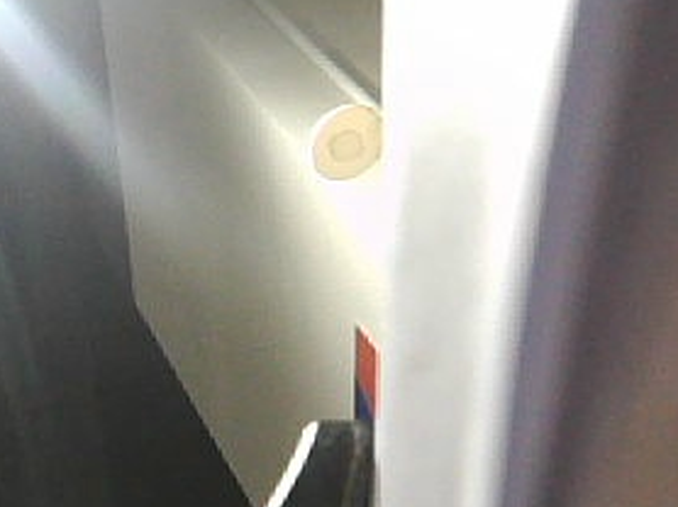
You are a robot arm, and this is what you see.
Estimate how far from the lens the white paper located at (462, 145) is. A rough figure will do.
About 9cm
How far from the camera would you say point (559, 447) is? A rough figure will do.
About 12cm
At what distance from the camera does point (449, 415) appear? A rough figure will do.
About 10cm
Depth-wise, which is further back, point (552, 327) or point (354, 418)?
Point (354, 418)
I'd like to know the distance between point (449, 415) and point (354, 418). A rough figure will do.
About 120cm
